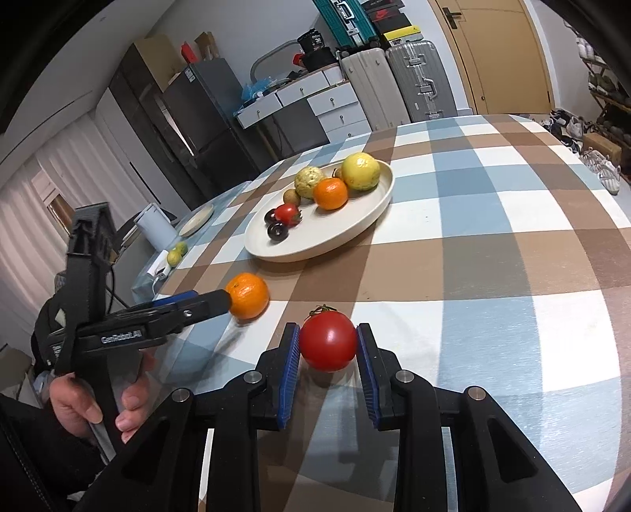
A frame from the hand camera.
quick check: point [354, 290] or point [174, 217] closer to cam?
point [354, 290]

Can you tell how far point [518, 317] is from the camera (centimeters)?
13.2

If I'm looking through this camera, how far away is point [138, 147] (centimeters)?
254.9

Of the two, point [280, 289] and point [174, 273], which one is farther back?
point [174, 273]

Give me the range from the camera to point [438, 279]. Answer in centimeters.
18.8

